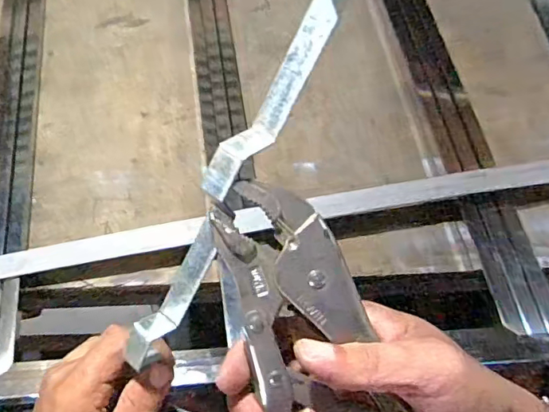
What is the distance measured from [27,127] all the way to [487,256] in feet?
2.62

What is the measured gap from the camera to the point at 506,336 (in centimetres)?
81.1

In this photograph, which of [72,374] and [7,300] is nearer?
[72,374]

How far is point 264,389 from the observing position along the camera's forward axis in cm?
27.2

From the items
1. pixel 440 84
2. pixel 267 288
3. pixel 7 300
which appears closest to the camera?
pixel 267 288

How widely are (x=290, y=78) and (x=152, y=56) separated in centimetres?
85.1

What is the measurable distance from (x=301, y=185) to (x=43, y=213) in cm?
44.5

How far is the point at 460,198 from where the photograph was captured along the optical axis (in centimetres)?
86.7

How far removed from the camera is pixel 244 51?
107.6cm

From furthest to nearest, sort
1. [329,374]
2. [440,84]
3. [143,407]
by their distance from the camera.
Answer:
[440,84] → [143,407] → [329,374]

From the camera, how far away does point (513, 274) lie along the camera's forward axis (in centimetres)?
84.9

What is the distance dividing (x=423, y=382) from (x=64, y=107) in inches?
34.94

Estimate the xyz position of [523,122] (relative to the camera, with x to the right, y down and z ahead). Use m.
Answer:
(0.437, -0.148, 1.073)

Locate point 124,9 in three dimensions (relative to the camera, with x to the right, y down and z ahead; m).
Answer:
(-0.323, -0.417, 1.100)

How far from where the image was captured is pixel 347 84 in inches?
41.83

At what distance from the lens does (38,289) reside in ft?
2.56

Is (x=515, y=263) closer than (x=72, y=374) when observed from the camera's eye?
No

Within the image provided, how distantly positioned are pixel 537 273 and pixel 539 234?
0.08 metres

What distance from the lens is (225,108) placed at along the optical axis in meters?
0.96

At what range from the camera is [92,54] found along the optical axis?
1032 mm

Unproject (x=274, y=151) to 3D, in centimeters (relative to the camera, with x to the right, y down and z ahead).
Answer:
(-0.7, -9.4, 94.9)

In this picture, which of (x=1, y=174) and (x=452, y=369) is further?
(x=1, y=174)

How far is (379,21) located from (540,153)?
379mm
